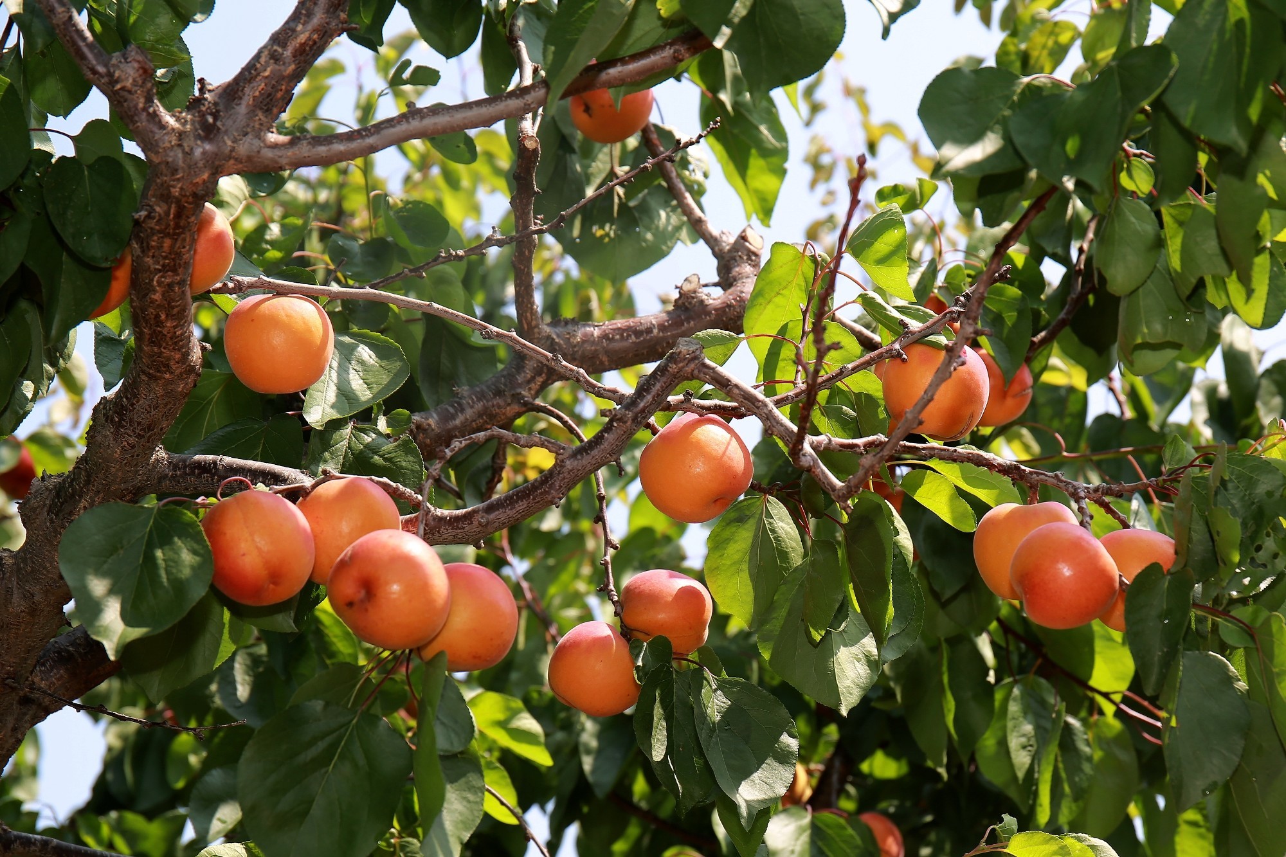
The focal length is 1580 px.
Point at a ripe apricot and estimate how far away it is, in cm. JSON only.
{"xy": [389, 589], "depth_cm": 61.4}
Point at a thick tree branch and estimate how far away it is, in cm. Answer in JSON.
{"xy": [451, 114], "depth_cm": 64.9}
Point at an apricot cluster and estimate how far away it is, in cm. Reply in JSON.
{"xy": [360, 570], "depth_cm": 62.0}
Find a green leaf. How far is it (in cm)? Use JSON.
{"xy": [134, 569], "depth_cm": 60.8}
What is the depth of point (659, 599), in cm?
73.5
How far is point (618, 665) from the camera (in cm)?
72.2
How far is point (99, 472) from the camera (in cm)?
70.4
